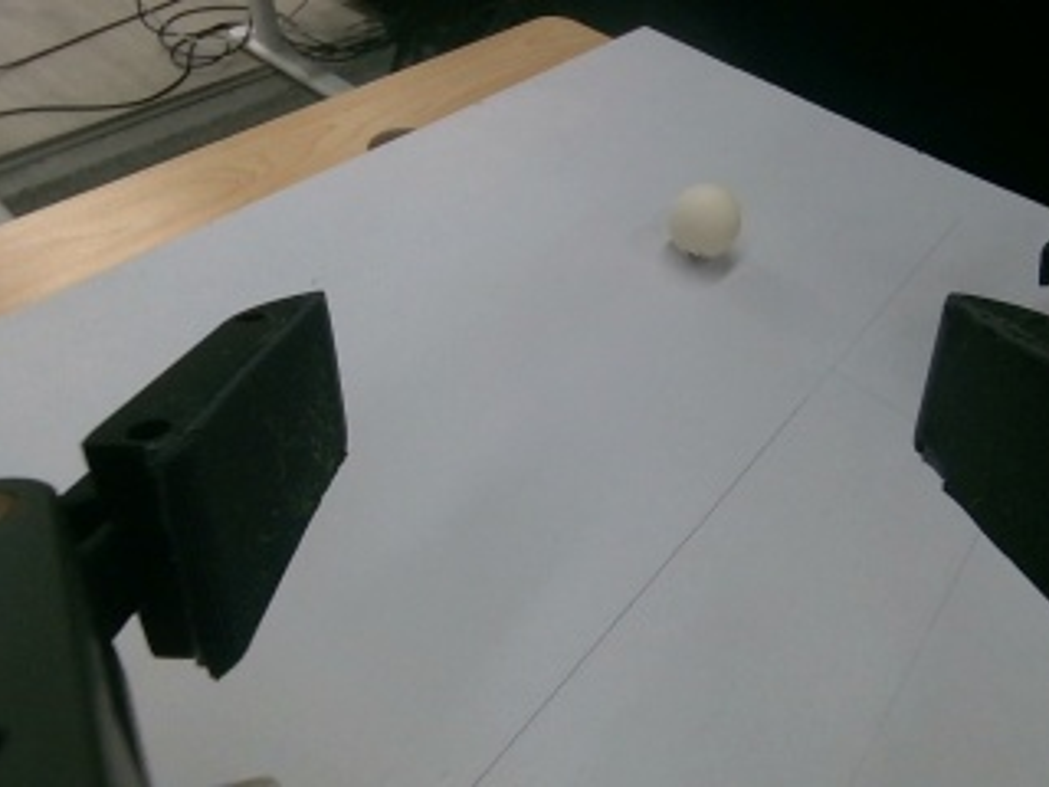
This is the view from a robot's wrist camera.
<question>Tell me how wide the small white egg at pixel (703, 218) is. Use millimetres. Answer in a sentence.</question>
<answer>Width-wise, the small white egg at pixel (703, 218) comes in at 37 mm.</answer>
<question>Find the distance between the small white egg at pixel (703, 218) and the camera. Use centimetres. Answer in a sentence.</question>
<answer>The small white egg at pixel (703, 218) is at a depth of 37.7 cm.</answer>
